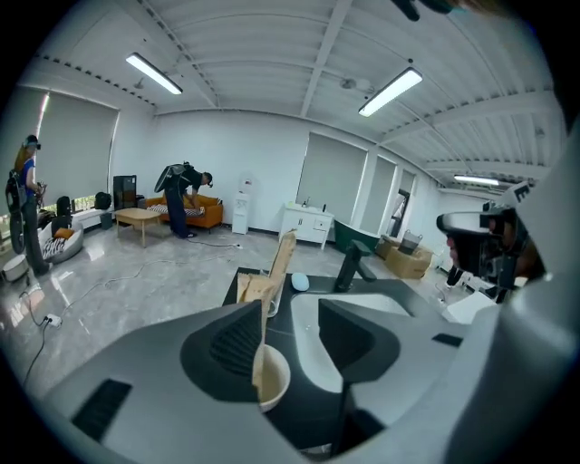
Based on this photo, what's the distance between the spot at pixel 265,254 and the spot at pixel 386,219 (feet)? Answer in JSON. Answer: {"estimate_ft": 11.0}
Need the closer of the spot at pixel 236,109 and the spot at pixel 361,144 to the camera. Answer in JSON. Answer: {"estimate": "spot at pixel 236,109"}
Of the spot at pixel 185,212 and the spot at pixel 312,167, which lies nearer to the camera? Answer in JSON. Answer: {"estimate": "spot at pixel 185,212"}
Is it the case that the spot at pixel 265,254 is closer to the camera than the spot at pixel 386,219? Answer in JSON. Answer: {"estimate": true}
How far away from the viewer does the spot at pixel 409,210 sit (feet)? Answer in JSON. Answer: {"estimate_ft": 10.7}
